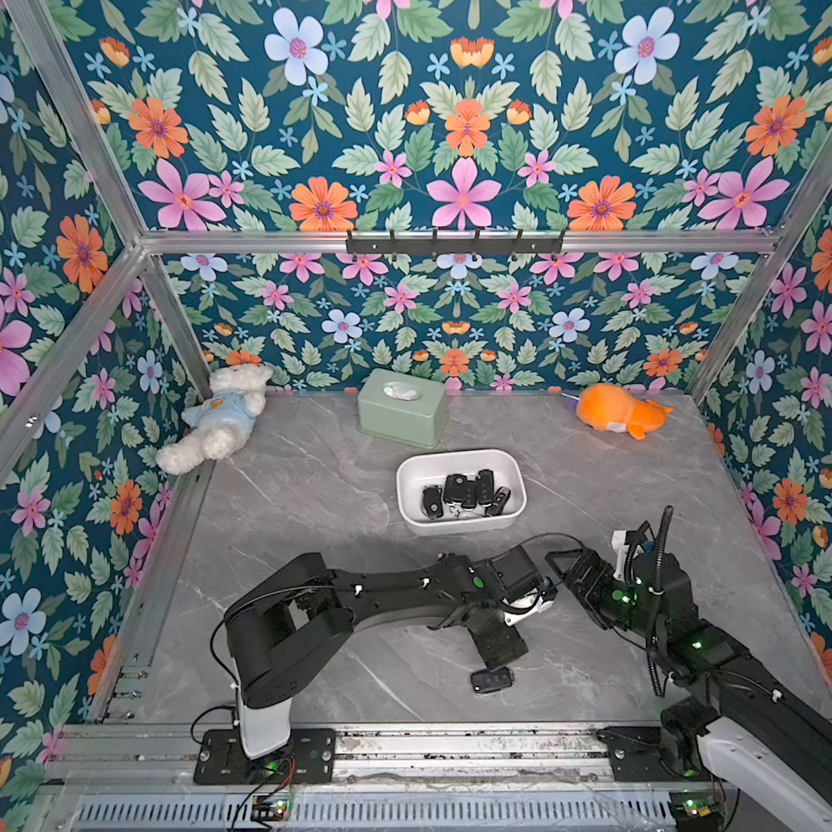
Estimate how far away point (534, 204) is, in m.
0.912
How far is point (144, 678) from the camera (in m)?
0.843
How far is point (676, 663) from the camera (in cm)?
61.1
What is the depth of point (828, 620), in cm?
87.4
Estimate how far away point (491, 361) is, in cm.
119.6
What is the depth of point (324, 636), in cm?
45.2
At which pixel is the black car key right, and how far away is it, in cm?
(485, 482), 102.6 cm
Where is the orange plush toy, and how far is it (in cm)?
(601, 405), 110.4 cm
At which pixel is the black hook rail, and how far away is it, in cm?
(435, 247), 93.5 cm
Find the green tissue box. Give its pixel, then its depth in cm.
(408, 407), 108.6 cm
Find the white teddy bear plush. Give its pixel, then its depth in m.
(224, 420), 1.072 m
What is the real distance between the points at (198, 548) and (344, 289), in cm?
59.0
